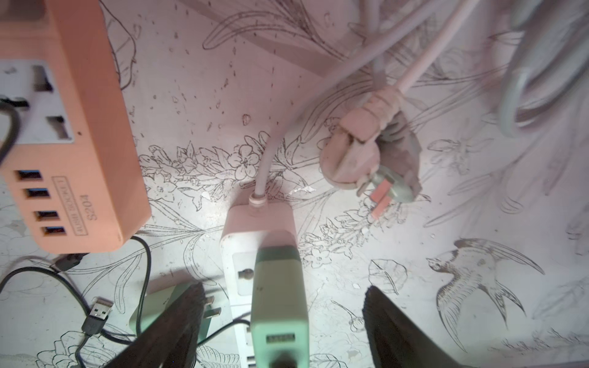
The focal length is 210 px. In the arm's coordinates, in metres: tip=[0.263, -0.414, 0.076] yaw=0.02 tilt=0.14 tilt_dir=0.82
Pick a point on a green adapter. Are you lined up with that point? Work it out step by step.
Green adapter: at (280, 306)
Going straight down, the gripper lands at: (285, 296)
Offset right in the picture ~ -0.002 m
Offset up in the picture ~ -0.002 m
Picture right, in the arm's axes = (cos(yaw), sin(yaw)) = (cos(0.02), sin(0.02)) = (1.000, 0.020)
Picture up, in the arm's axes = (-sin(yaw), cos(yaw)) = (-0.020, 1.000)
Move = offset right * picture right + offset up * picture up = -0.002 * (1.000, 0.020) + (-0.002) * (-0.020, 1.000) = (-0.002, -0.002) m
Goal = tip + move = (0.263, -0.414) + (-0.002, -0.002) = (0.261, -0.416) m
Distance to move = sqrt((-0.002)**2 + (-0.002)**2) = 0.003 m
Lined up (within 0.02 m)? 0.003 < 0.02, so yes
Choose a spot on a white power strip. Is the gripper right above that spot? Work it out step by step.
White power strip: at (229, 244)
Going straight down, the gripper lands at: (285, 296)
Offset right in the picture ~ -0.030 m
Offset up in the picture ~ 0.004 m
Picture right, in the arm's axes = (cos(yaw), sin(yaw)) = (cos(0.02), sin(0.02)) = (1.000, 0.020)
Picture up, in the arm's axes = (-sin(yaw), cos(yaw)) = (-0.020, 1.000)
Move = offset right * picture right + offset up * picture up = -0.030 * (1.000, 0.020) + 0.004 * (-0.020, 1.000) = (-0.030, 0.003) m
Goal = tip + move = (0.263, -0.414) + (-0.030, 0.003) = (0.233, -0.411) m
Distance to move = sqrt((-0.030)**2 + 0.003**2) = 0.030 m
Lined up (within 0.02 m)? 0.030 >= 0.02, so no
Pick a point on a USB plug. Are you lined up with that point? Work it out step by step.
USB plug: at (97, 314)
Going straight down, the gripper lands at: (285, 296)
Offset right in the picture ~ -0.152 m
Offset up in the picture ~ -0.078 m
Picture right, in the arm's axes = (cos(yaw), sin(yaw)) = (cos(0.02), sin(0.02)) = (1.000, 0.020)
Picture up, in the arm's axes = (-sin(yaw), cos(yaw)) = (-0.020, 1.000)
Move = offset right * picture right + offset up * picture up = -0.152 * (1.000, 0.020) + (-0.078) * (-0.020, 1.000) = (-0.150, -0.081) m
Goal = tip + move = (0.263, -0.414) + (-0.150, -0.081) = (0.113, -0.495) m
Distance to move = sqrt((-0.150)**2 + (-0.081)**2) = 0.170 m
Lined up (within 0.02 m)? 0.170 >= 0.02, so no
